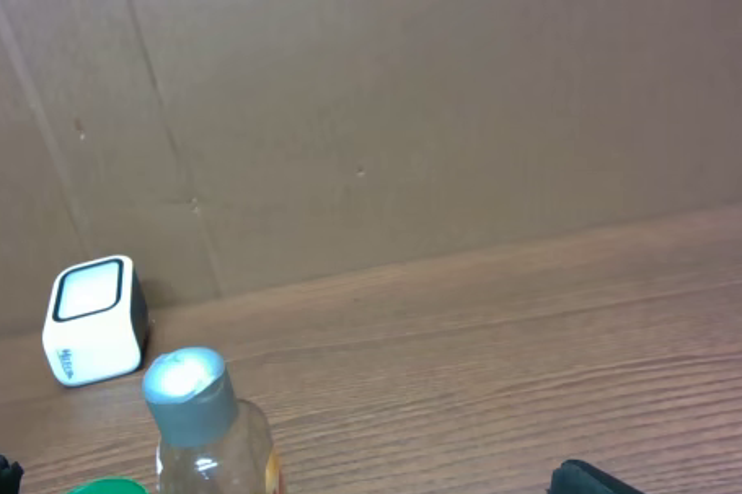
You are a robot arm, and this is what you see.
What's the left-right and up-down distance between where the gripper is pointing and the yellow bottle at 224,488?
A: right 0.03 meters; down 0.07 meters
B: left 0.03 meters; up 0.07 meters
C: left 0.03 meters; down 0.07 meters
D: right 0.03 meters; up 0.07 meters
C
Determine how far the end effector tips are from the silver cap at 188,388.
A: 0.10 meters
B: 0.05 meters
C: 0.07 meters
A
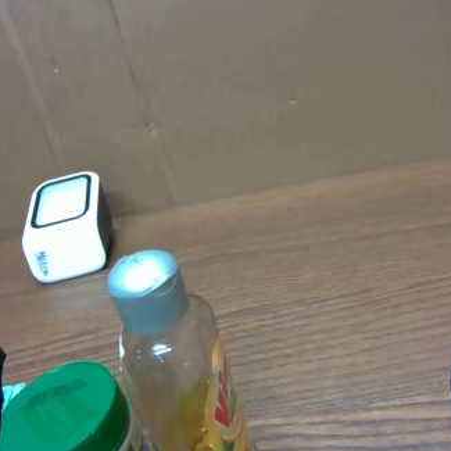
What's the left-right and up-down distance between where the gripper is pointing and the green-lidded jar at 68,414?
A: left 0.09 meters; up 0.13 meters
B: right 0.09 meters; down 0.13 meters
C: right 0.09 meters; up 0.13 meters
D: left 0.09 meters; down 0.13 meters
D
Determine how far the end effector tips are from the silver cap at 146,282.
A: 0.03 meters
B: 0.02 meters
C: 0.06 meters
D: 0.10 meters
D
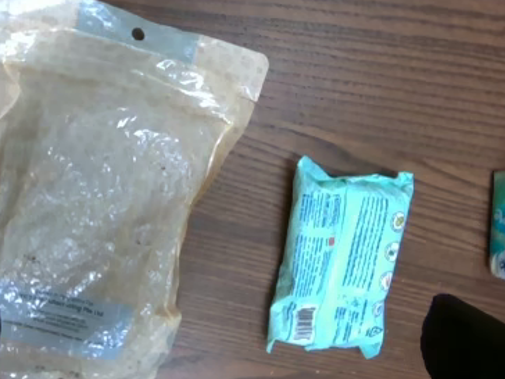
Determine how far the end effector tips are from the teal wipes pack at 350,208.
A: 0.37 meters
B: 0.20 meters
B
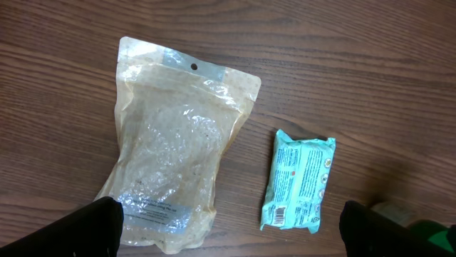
Determine how far the end effector tips are from the teal packet at 303,156.
A: 0.04 meters
B: 0.20 meters
C: 0.02 meters
D: 0.09 meters
B
